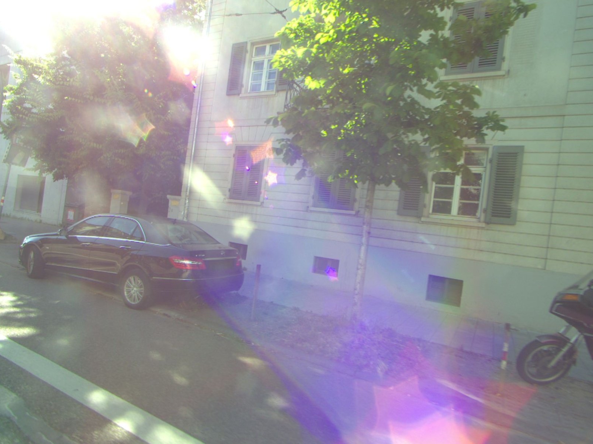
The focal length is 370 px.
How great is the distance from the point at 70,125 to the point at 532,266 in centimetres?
1388

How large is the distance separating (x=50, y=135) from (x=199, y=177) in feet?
21.0

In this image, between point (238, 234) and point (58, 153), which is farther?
point (58, 153)

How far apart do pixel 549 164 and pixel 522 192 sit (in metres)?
0.71

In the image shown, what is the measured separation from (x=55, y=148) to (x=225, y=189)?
7.17 metres

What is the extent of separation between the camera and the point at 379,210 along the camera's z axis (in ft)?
31.0

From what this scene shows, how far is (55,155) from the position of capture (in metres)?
13.5

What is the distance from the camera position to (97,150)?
1153 centimetres

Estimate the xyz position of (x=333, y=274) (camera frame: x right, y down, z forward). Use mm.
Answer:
(1017, 1401, 10035)

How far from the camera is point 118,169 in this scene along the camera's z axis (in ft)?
43.2

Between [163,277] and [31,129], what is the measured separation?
13.0 metres

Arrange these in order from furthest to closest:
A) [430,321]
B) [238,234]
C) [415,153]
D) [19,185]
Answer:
[19,185] → [238,234] → [430,321] → [415,153]

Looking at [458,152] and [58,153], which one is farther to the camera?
[58,153]

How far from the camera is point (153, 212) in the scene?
695 inches

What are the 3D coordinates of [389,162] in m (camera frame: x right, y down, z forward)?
(1.35, -0.83, 5.39)

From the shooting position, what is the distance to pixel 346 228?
9.83 m

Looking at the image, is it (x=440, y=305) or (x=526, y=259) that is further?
(x=440, y=305)

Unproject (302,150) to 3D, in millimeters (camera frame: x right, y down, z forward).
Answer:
(89, -1043, 5609)

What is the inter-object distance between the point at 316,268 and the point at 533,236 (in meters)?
5.15

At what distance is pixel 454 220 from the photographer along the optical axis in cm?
877

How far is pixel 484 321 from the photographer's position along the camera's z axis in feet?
26.6

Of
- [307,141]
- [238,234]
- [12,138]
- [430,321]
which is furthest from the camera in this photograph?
[12,138]

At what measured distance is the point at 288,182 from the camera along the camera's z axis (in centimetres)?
1079
